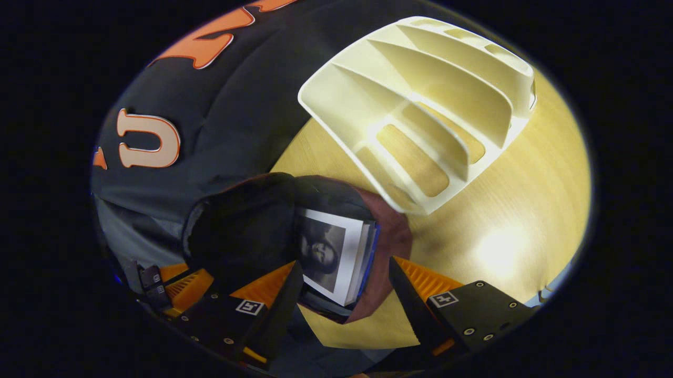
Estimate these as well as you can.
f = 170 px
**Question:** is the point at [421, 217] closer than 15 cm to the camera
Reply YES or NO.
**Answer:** NO.

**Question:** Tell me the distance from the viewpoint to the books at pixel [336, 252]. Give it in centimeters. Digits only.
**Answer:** 24.5

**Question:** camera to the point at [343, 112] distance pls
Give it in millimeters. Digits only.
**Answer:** 257

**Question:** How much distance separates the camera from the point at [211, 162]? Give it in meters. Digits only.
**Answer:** 0.423

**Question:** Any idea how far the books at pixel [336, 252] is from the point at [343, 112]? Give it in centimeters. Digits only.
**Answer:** 26.0

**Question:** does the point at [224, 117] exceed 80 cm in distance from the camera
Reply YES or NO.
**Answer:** NO.

